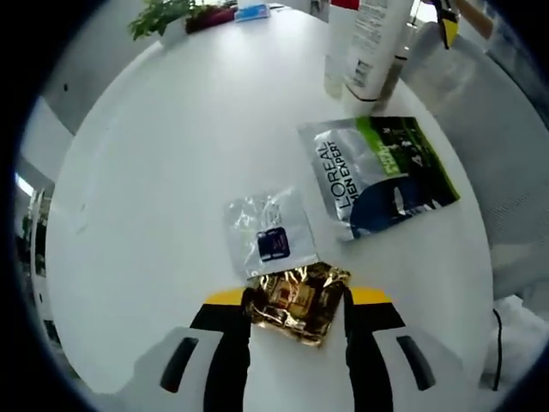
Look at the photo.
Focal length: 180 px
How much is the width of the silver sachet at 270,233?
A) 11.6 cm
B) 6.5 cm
B)

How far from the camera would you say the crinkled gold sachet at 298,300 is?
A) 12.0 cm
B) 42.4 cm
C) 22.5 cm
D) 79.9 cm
A)

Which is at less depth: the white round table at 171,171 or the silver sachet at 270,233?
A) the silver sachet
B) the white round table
A)

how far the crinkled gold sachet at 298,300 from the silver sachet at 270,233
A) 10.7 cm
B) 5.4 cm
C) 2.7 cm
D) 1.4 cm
B)

